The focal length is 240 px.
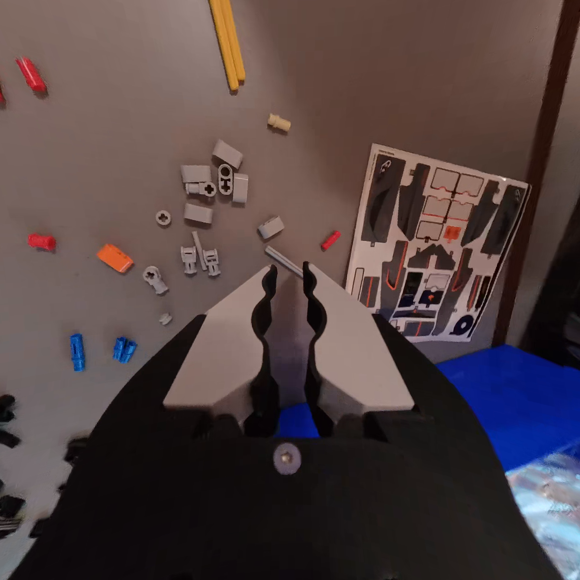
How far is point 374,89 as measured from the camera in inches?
5.78

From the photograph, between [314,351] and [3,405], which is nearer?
[314,351]

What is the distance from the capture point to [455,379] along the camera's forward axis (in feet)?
0.72

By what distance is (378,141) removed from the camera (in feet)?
0.52

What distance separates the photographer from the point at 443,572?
0.04 m

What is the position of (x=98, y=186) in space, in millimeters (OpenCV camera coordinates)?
(-99, -54, 126)

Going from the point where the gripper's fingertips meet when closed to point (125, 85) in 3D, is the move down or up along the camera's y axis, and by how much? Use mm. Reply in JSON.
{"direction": "up", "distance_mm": 82}

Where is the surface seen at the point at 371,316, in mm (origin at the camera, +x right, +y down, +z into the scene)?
(31, 10, 94)

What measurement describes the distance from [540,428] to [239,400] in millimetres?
213

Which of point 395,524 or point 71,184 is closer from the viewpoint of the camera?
point 395,524

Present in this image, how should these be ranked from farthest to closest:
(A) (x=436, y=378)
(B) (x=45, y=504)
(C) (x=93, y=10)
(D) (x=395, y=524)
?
(B) (x=45, y=504) → (C) (x=93, y=10) → (A) (x=436, y=378) → (D) (x=395, y=524)

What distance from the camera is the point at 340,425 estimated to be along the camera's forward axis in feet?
0.19

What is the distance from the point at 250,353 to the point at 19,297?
0.15 meters

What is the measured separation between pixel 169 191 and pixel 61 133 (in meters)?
0.05

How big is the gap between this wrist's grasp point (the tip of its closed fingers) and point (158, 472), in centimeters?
12.0

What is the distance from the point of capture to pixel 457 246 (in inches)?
8.13

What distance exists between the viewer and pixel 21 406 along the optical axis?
152 millimetres

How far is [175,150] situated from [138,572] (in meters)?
0.15

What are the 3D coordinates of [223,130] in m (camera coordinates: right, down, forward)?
(-0.036, -0.087, 0.133)

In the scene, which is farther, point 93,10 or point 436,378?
point 93,10

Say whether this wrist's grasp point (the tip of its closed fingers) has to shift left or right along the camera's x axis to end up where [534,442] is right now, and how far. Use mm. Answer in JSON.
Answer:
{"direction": "right", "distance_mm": 154}

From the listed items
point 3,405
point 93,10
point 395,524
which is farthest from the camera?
point 3,405

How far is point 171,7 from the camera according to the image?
111 millimetres

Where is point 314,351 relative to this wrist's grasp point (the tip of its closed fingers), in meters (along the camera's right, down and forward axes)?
(0.007, 0.035, -0.074)

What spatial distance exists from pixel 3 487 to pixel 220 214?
0.24m

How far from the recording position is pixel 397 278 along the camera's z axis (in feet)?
0.65

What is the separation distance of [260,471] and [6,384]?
0.630ft
